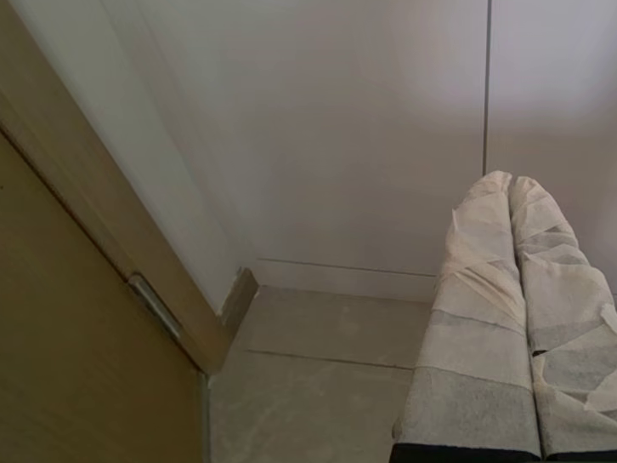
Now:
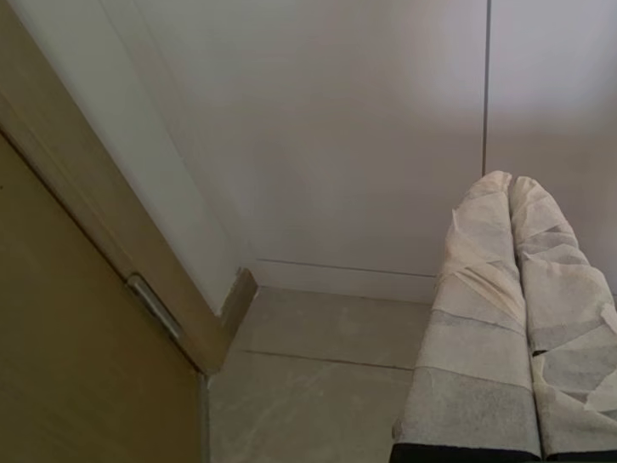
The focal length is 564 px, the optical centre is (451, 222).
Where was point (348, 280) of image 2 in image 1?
[349, 280]
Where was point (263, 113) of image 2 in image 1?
[264, 113]
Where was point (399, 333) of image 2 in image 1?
[400, 332]
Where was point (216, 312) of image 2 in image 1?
[217, 312]
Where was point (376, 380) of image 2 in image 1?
[377, 380]
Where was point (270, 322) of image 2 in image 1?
[271, 322]
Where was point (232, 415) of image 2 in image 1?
[233, 415]
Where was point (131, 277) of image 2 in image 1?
[132, 277]
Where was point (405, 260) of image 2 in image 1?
[406, 260]
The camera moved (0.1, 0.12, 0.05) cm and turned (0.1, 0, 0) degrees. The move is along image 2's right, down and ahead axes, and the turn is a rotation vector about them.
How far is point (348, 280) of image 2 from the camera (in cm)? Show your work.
Same point in image 1: (349, 280)
Lens distortion: small
With the camera's turn undone = (349, 280) rotated by (-0.1, 0, 0) degrees = (349, 281)
Disparity in x = 349 - 348 = 1 px, too small to triangulate
Estimated depth: about 115.0 cm
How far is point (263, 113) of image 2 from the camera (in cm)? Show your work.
Same point in image 1: (264, 113)
Lens distortion: small
With the camera's turn undone = (264, 113) rotated by (-0.1, 0, 0) degrees = (264, 114)
Disparity in x = 264 - 263 = 1 px, too small to triangulate
Estimated depth: about 83.2 cm
